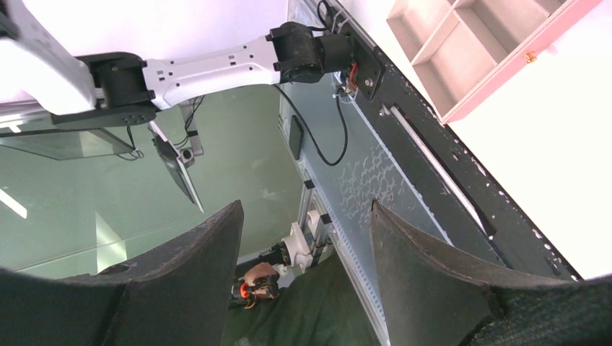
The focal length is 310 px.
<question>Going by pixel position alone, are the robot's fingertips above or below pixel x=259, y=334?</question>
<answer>above</answer>
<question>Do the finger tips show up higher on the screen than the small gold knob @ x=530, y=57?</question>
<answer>no</answer>
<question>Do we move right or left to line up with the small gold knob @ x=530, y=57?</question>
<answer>right</answer>
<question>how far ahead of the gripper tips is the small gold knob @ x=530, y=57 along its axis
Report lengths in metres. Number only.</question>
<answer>0.162</answer>
